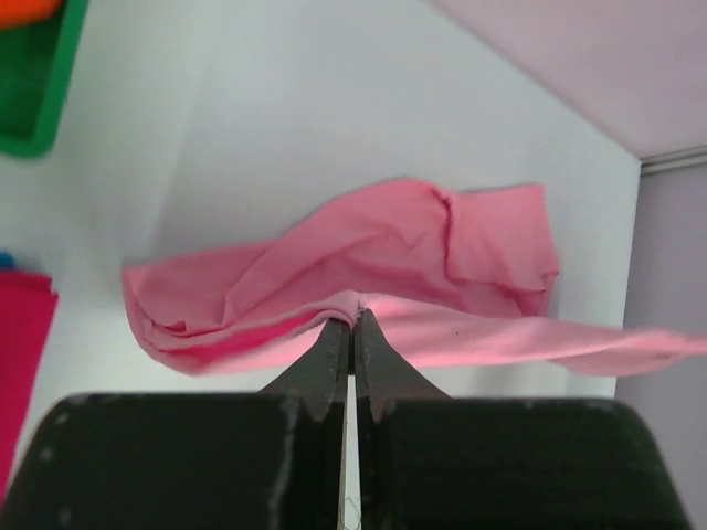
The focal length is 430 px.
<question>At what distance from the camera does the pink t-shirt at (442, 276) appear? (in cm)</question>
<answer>About 55.5 cm.</answer>
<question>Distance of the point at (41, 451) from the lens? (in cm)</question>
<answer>About 3.2 cm.</answer>
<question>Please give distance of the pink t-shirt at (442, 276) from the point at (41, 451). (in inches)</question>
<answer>About 21.2 in.</answer>
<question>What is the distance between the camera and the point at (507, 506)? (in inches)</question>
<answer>About 1.2 in.</answer>
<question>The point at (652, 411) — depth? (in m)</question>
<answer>About 0.773 m.</answer>
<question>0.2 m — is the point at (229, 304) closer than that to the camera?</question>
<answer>No.</answer>
